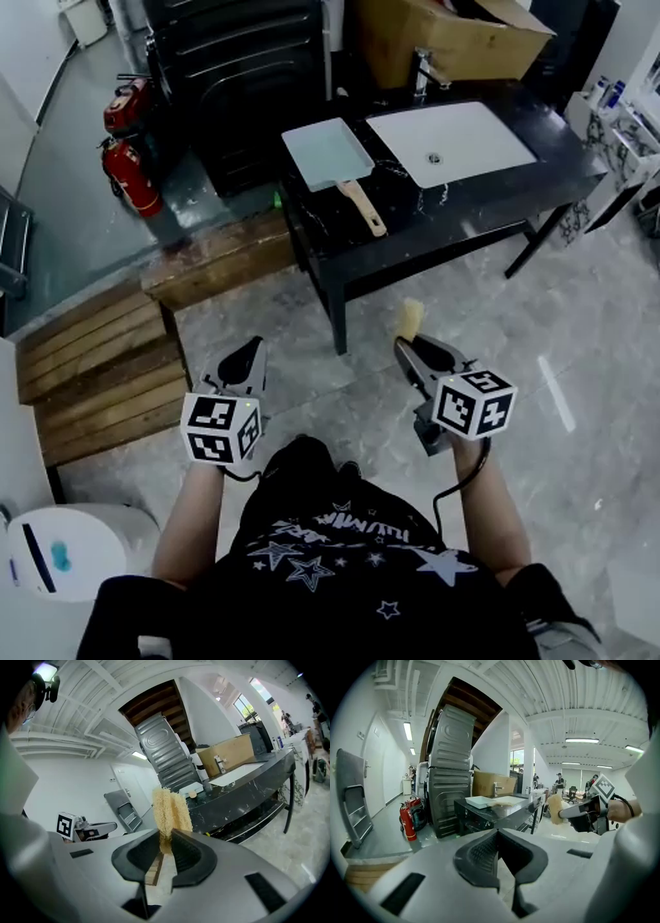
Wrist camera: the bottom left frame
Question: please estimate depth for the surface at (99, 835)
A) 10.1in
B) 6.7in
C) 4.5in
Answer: B

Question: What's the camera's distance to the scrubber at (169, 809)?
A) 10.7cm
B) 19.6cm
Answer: A

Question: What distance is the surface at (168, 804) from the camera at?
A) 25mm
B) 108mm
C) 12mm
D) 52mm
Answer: B

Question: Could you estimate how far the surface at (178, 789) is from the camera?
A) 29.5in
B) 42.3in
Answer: B

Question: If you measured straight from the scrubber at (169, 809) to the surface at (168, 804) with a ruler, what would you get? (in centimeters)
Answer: 0.8cm

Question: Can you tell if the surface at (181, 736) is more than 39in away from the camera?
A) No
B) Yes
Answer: B

